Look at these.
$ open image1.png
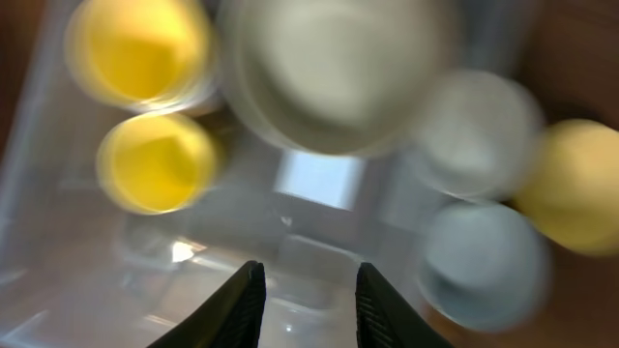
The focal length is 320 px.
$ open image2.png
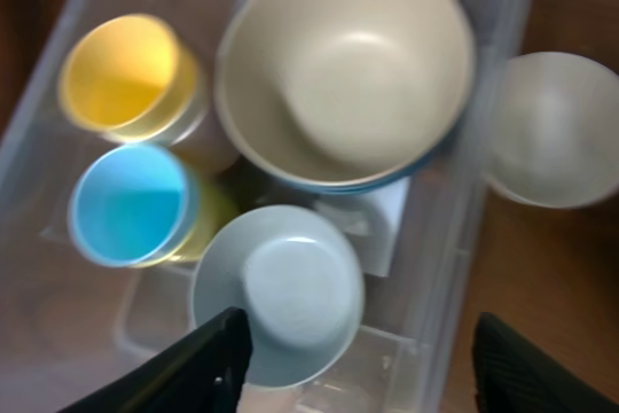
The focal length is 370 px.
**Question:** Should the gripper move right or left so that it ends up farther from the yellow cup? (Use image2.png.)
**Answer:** Right

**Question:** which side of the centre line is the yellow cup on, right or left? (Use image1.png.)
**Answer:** Right

